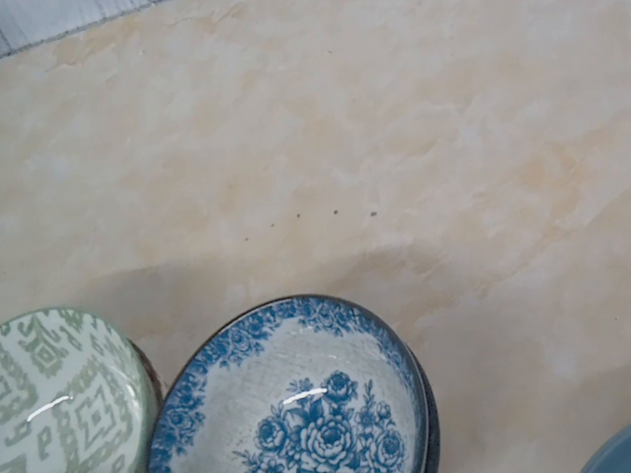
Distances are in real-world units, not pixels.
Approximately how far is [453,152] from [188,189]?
0.167m

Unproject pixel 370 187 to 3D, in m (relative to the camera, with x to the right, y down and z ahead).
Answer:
(0.033, -0.023, 0.358)

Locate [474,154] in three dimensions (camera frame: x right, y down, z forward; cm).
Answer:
(8.7, -3.9, 34.0)

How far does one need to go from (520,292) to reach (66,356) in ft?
0.707

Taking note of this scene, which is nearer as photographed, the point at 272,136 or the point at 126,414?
the point at 126,414

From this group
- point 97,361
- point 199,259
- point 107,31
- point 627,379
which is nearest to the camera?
point 627,379

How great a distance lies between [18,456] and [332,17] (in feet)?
0.982

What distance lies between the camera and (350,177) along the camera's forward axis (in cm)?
36.7

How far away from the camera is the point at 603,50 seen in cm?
33.7

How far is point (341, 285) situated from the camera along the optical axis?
335 mm

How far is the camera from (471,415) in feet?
0.890

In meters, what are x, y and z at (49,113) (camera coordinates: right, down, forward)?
(-0.184, -0.075, 0.509)

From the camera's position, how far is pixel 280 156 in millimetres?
397

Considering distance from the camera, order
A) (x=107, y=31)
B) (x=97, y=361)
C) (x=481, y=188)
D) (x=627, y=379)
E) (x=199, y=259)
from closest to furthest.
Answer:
(x=627, y=379) < (x=97, y=361) < (x=481, y=188) < (x=199, y=259) < (x=107, y=31)

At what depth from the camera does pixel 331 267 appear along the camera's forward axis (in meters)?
0.343

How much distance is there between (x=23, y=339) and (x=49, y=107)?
0.245 meters

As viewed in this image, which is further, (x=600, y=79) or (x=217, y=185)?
(x=217, y=185)

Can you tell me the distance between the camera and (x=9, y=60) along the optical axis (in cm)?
55.9

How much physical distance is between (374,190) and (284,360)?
0.121m

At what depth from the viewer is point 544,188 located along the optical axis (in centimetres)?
31.2

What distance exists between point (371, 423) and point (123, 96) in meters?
0.313

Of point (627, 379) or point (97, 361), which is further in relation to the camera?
point (97, 361)

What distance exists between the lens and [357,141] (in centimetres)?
37.8
